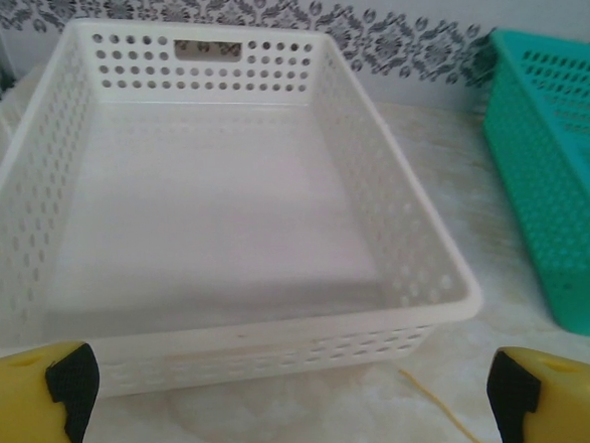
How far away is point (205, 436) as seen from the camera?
21.6cm

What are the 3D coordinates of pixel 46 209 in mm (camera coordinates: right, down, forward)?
(-172, -8, 268)

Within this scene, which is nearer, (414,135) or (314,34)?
(314,34)

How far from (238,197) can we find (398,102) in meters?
0.274

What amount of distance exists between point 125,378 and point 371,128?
9.59 inches

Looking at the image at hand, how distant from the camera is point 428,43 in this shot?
1.477 ft

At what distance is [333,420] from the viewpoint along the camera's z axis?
0.232 metres

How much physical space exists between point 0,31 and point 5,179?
1.061ft

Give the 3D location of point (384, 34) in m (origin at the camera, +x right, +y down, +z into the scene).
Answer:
(0.100, -0.210, 0.442)

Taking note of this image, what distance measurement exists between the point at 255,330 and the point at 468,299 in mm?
110

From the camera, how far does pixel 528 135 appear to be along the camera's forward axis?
342mm

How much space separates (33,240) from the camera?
9.70 inches

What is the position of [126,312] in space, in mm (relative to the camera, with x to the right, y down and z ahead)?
(-111, 60, 258)

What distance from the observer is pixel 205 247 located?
30.1 centimetres

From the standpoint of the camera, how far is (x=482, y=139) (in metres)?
0.472

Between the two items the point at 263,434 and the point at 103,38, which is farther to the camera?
the point at 103,38

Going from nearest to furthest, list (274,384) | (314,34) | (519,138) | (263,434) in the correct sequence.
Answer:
(263,434), (274,384), (519,138), (314,34)

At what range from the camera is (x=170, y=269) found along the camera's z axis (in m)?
0.284

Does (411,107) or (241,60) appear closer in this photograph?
(241,60)

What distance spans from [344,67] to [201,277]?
230 mm

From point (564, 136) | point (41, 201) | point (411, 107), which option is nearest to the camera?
point (41, 201)

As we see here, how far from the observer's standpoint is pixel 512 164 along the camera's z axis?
1.245 ft

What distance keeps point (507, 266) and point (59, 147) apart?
37.6 centimetres
